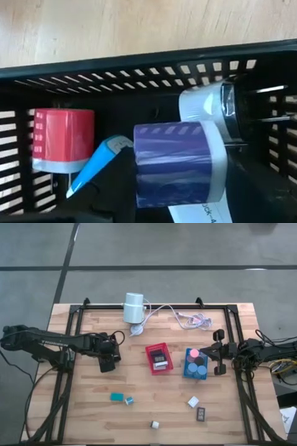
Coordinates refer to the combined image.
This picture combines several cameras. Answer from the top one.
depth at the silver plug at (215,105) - 11.5 centimeters
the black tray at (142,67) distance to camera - 11.1 centimeters
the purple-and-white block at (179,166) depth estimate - 9.0 centimeters
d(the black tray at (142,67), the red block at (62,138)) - 6.2 centimeters
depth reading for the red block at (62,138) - 14.3 centimeters
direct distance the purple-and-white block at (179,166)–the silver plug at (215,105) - 3.8 centimeters
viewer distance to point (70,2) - 17.3 centimeters
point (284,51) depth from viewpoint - 9.4 centimeters
